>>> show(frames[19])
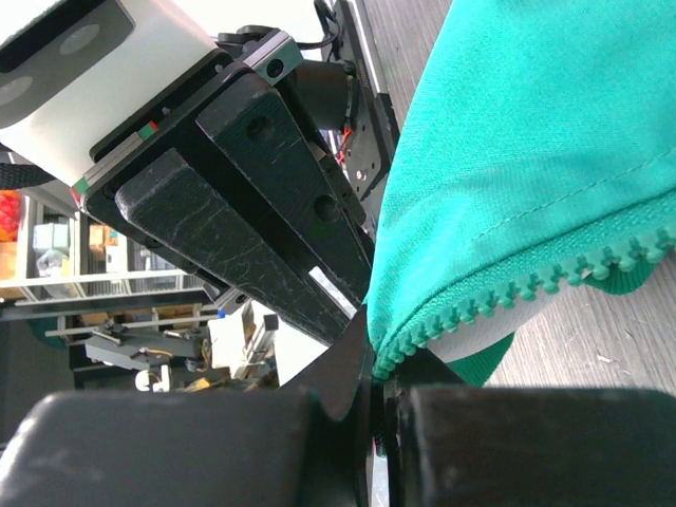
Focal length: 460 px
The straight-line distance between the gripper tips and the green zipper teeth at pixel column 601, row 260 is 79 mm.
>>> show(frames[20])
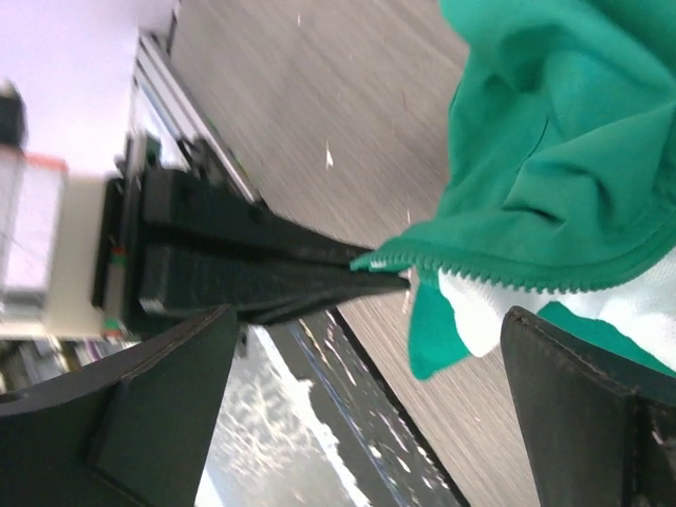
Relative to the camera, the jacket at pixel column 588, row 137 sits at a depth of 157 mm.
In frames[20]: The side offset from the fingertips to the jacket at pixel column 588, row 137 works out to 77 mm right.
